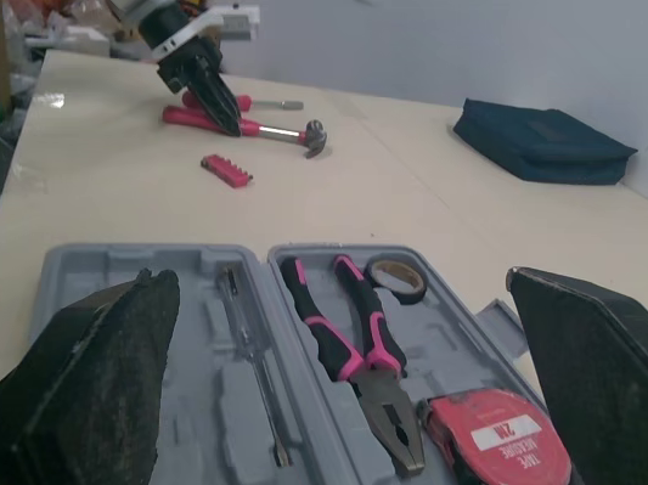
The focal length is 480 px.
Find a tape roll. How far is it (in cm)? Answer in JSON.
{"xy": [399, 275], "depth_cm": 34.0}
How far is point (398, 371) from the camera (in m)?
0.25
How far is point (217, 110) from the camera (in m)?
0.49
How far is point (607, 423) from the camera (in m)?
0.07
